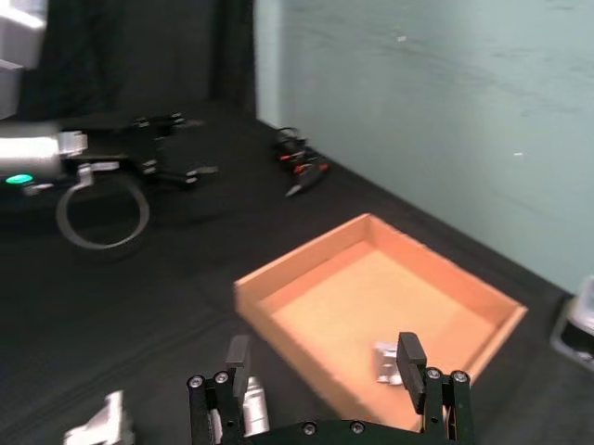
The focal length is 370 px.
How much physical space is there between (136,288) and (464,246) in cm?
41.2

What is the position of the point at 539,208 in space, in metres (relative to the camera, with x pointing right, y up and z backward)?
(0.457, 0.028, -0.680)

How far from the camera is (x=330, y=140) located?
1053mm

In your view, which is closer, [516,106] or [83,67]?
[516,106]

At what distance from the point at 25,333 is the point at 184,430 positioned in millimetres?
178

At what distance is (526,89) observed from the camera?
0.634 metres

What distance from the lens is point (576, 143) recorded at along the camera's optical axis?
1.980 feet

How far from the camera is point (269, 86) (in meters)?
1.128

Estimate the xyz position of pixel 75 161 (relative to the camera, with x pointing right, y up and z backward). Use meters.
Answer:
(-0.216, 0.060, -0.354)

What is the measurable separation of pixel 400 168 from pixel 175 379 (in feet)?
2.434

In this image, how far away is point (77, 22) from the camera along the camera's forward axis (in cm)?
72.0

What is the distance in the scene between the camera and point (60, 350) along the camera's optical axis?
31.5cm

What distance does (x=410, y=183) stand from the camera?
2.914ft

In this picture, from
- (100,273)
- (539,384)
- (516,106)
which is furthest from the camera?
(516,106)

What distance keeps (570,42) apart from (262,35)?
0.735 meters

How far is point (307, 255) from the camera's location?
40.6 centimetres

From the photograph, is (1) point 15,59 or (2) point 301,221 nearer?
(1) point 15,59

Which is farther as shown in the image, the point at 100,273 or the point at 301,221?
the point at 301,221

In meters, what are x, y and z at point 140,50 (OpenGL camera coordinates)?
(-0.346, 0.385, -0.807)

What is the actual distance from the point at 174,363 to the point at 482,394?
27.1 centimetres

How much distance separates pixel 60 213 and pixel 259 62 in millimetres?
846

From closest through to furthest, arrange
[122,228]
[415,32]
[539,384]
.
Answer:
1. [539,384]
2. [122,228]
3. [415,32]

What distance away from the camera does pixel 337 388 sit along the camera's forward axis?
0.280 m
